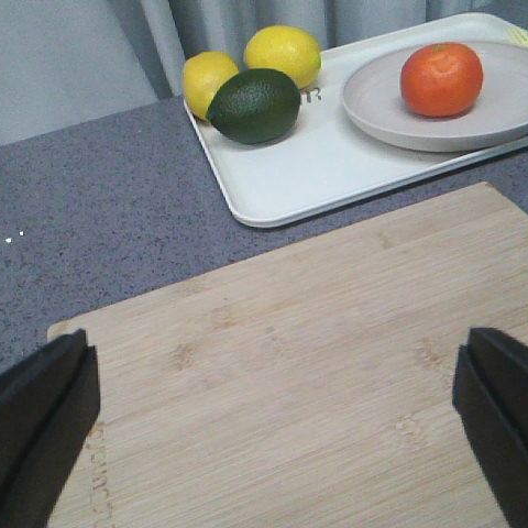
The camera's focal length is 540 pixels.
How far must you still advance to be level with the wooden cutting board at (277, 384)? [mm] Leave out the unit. 155
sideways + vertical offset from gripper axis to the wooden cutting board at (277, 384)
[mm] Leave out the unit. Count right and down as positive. [4, 106]
